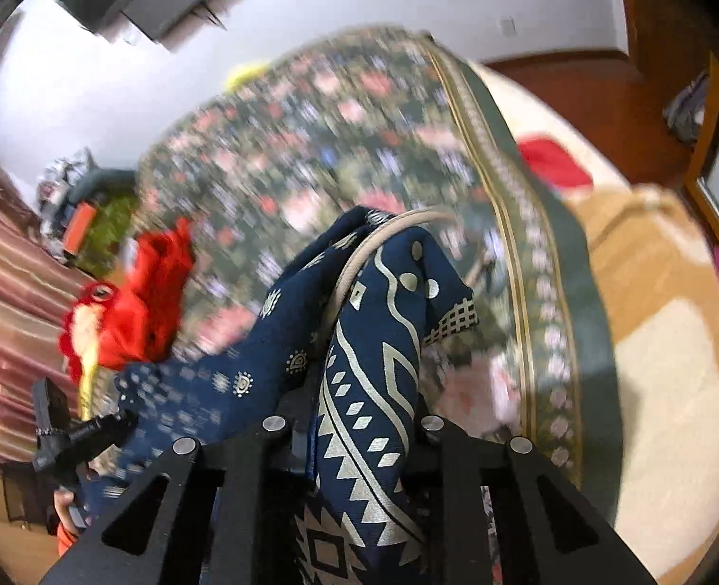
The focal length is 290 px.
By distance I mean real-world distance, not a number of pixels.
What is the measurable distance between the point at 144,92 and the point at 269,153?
136.7cm

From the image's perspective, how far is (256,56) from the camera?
92.9cm

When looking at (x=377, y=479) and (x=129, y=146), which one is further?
(x=129, y=146)

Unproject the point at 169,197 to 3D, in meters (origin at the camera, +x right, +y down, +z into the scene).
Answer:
(-0.381, -0.194, 0.480)

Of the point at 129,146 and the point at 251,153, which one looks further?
the point at 129,146

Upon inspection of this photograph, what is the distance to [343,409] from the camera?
0.249 feet

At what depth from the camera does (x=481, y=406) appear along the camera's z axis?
0.158m

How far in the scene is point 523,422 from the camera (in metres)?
0.142

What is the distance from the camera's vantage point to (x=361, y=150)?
10.65 inches

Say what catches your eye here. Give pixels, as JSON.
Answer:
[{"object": "beige cord", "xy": [357, 262]}]

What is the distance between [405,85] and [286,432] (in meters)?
0.446

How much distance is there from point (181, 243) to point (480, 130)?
443 millimetres

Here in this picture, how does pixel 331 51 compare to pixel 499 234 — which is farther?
pixel 331 51

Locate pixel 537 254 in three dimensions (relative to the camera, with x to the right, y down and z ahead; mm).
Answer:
(121, -26, 171)

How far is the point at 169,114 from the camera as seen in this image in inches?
41.25

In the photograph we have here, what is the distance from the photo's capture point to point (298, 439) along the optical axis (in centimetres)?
7.3

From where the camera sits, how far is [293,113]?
1.218ft

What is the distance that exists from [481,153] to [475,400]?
0.245m
